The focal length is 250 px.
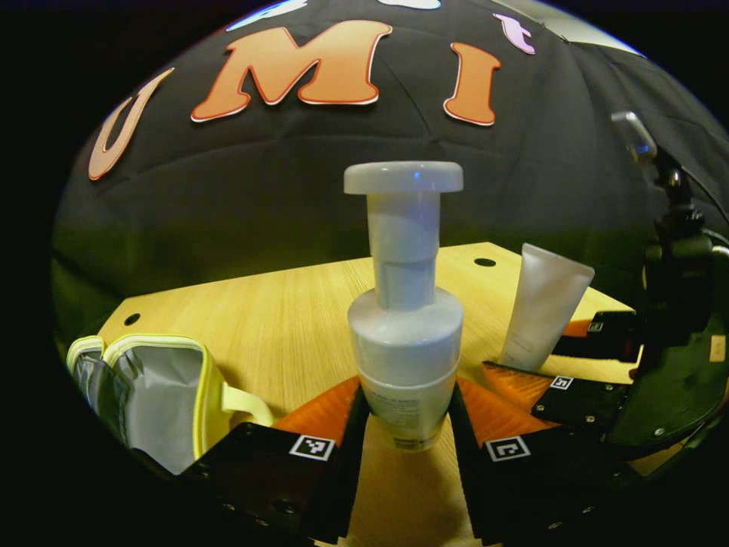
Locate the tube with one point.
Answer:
[546, 307]

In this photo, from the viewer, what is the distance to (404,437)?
4.26 inches

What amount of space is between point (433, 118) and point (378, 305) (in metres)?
0.556

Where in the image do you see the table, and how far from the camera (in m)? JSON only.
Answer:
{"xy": [282, 319], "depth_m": 0.398}

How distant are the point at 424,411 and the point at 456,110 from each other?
64.7 cm

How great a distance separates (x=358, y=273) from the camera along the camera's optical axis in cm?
54.0

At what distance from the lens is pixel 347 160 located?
46.6 centimetres

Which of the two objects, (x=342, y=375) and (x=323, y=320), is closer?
(x=342, y=375)

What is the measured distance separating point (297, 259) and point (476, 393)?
52.4 cm

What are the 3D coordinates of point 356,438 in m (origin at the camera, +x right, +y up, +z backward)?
(-0.008, -0.079, -0.081)

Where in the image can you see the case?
[153,394]

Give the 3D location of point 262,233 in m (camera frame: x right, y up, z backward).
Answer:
(-0.231, 0.099, -0.504)

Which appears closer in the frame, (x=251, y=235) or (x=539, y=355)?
(x=539, y=355)

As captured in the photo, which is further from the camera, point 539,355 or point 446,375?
point 539,355

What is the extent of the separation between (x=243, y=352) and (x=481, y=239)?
0.702 metres

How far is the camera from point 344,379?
0.881ft

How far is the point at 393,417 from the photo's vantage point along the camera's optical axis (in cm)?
10.0

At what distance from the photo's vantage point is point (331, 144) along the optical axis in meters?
0.436

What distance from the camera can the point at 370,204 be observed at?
76mm

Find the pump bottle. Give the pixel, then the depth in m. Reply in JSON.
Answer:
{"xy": [405, 333], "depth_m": 0.079}

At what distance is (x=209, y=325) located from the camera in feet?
1.255
